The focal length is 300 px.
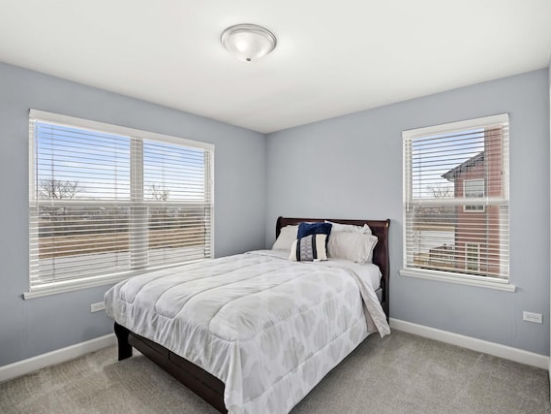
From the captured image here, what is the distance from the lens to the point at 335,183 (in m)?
3.83

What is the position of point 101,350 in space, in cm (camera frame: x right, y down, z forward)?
(-165, 136, 289)

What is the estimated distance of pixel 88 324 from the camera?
287cm

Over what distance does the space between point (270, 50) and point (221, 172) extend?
6.84ft

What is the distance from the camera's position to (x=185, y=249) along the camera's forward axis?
3682 millimetres

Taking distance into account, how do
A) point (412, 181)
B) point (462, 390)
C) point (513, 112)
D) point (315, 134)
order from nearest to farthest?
point (462, 390)
point (513, 112)
point (412, 181)
point (315, 134)

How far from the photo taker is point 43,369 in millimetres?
2554

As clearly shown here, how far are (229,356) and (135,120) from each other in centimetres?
266

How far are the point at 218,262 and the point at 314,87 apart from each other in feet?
6.56

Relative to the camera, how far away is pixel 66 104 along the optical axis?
9.03 feet

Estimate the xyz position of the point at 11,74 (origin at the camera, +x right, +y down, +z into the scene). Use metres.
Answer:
(-2.12, -1.06, 2.47)

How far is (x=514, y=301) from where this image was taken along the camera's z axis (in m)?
2.59

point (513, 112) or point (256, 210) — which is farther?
point (256, 210)

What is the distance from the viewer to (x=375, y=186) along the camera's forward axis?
3.46 metres

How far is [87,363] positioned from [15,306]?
2.42ft

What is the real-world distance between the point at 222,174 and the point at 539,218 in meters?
3.37

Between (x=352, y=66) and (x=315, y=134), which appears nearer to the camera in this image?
(x=352, y=66)

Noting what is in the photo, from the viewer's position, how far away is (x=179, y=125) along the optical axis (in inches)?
142

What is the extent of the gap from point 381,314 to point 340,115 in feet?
7.79

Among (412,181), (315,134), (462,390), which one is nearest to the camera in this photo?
(462,390)

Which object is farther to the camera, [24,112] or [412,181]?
[412,181]

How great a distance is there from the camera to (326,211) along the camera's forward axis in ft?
12.9

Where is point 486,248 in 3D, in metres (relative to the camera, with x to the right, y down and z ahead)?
(1.96, 0.39, 2.75)
